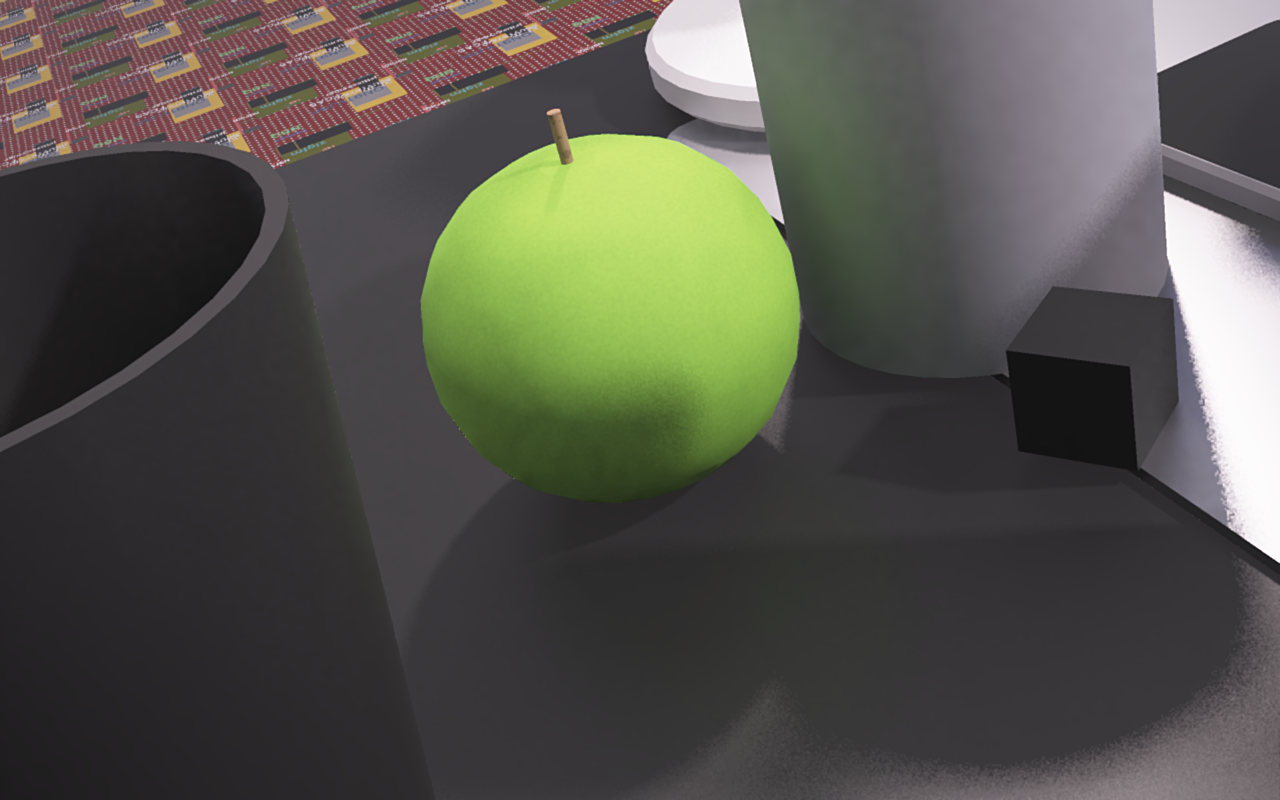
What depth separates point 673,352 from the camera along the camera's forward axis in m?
0.278

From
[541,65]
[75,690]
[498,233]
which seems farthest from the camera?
[541,65]

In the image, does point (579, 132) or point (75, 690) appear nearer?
point (75, 690)

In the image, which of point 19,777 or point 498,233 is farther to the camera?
point 498,233

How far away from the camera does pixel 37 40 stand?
383.1cm

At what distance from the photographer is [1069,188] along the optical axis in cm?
30.2

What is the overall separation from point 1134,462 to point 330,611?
6.05 inches

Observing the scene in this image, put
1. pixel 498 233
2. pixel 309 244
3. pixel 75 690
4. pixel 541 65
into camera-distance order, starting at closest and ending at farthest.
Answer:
pixel 75 690
pixel 498 233
pixel 309 244
pixel 541 65

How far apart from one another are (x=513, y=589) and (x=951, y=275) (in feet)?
0.346

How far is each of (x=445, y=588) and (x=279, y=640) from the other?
11.5 cm

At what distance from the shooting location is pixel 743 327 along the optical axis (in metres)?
0.284

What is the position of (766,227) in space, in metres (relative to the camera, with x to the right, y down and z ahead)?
(0.024, -0.033, 0.297)

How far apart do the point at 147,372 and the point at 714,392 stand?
135 millimetres

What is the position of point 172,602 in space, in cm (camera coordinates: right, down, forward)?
(-5.3, 2.3, 17.9)

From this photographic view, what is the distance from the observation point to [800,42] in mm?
297

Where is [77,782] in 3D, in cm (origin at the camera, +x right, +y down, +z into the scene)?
(-6.6, 4.5, 18.5)

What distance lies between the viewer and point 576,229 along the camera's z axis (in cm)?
28.0

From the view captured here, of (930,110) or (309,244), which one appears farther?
(309,244)

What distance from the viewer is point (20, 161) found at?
3.088 m

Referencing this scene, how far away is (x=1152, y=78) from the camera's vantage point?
31.0 cm

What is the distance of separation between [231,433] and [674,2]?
36.7cm

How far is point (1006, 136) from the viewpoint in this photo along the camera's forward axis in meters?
0.293

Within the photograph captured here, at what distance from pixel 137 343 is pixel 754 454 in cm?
13.1
